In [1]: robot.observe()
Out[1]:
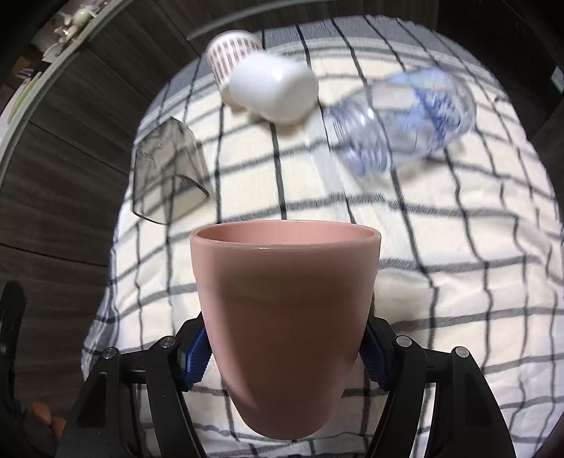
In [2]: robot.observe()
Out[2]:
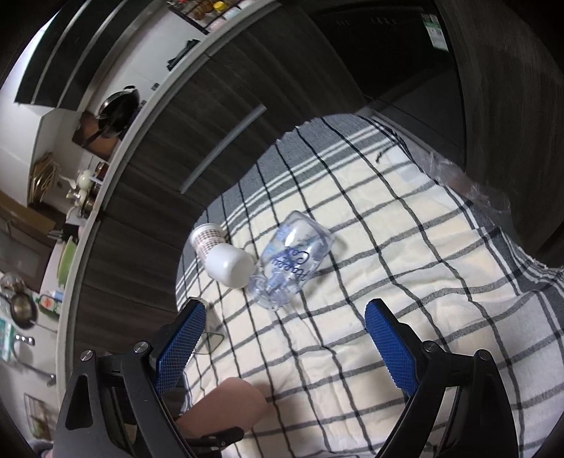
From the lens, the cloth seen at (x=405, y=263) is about 22 cm away.
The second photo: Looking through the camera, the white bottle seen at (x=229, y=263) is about 32 cm away.
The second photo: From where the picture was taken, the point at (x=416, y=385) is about 5 cm away.
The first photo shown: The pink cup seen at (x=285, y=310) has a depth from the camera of 6 cm.
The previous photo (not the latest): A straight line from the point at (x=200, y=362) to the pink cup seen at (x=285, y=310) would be 5 cm long.
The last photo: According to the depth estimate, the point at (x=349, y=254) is 27 cm from the camera.
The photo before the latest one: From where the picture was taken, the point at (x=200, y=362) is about 8 cm away.
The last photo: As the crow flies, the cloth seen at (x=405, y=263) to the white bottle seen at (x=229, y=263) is 25 cm.
